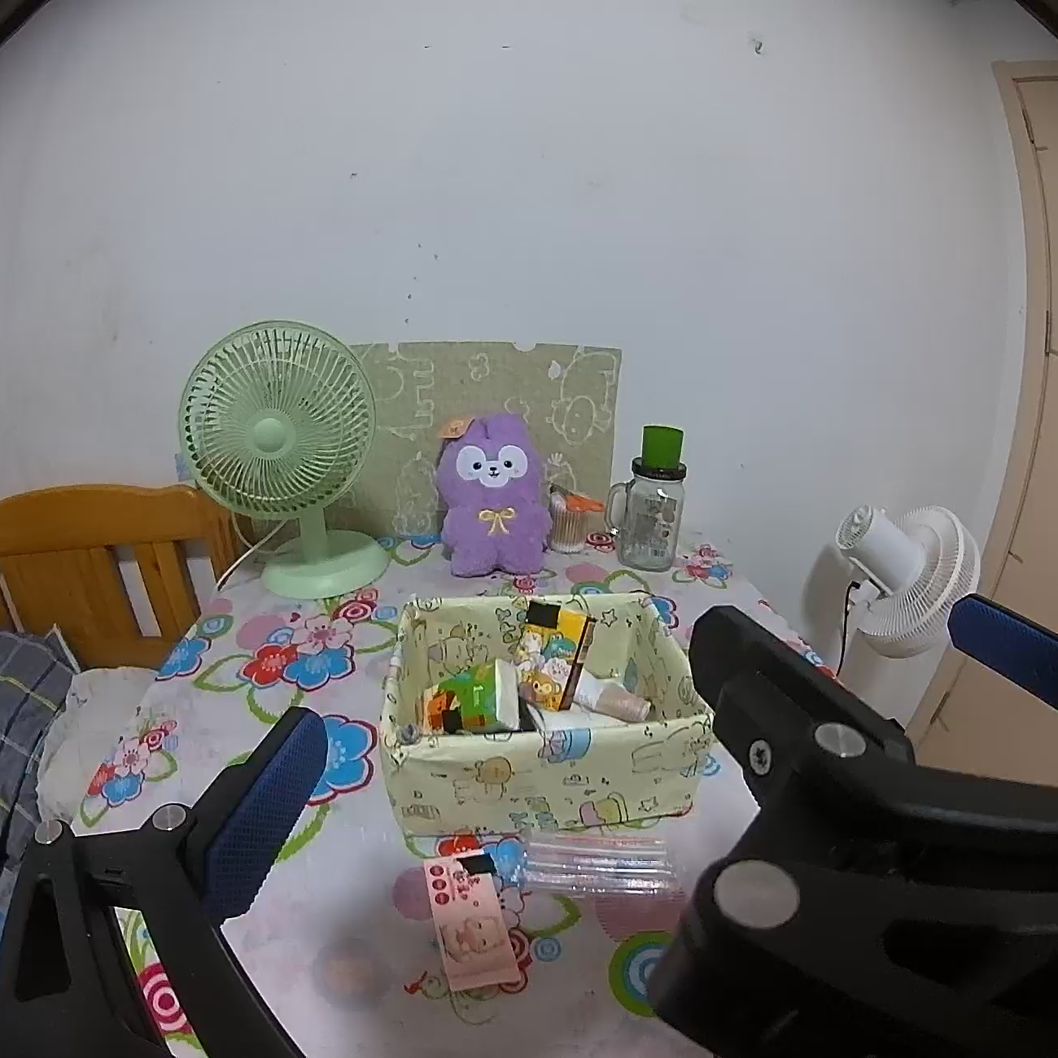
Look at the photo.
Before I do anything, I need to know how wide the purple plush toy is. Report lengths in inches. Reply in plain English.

5.1 in wide.

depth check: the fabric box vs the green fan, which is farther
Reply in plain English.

The green fan is further away.

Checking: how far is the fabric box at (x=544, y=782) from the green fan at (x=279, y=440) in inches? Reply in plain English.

~15.3 in

